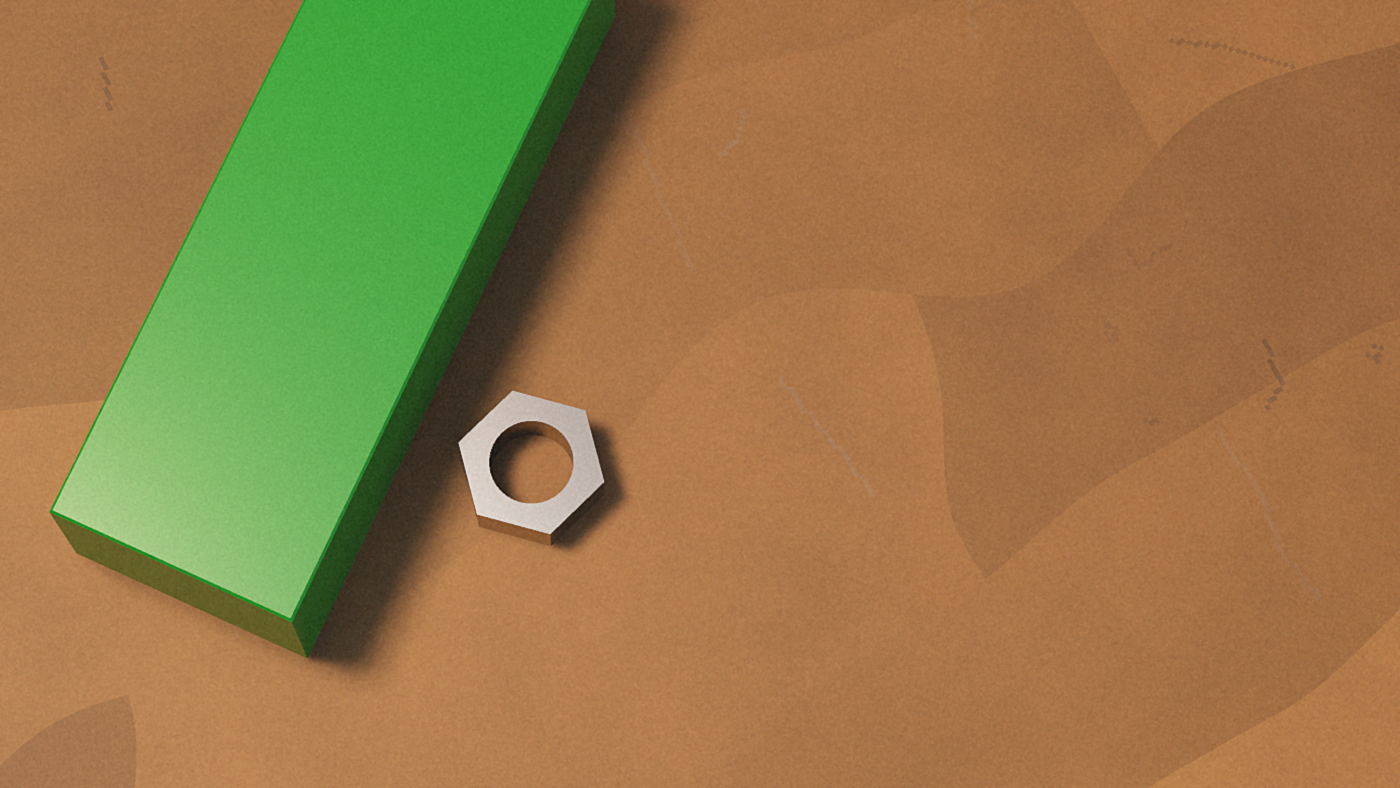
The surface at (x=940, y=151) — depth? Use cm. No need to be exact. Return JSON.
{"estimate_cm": 66}

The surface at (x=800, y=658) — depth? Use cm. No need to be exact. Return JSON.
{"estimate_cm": 64}

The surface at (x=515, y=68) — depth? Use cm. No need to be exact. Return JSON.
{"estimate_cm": 63}

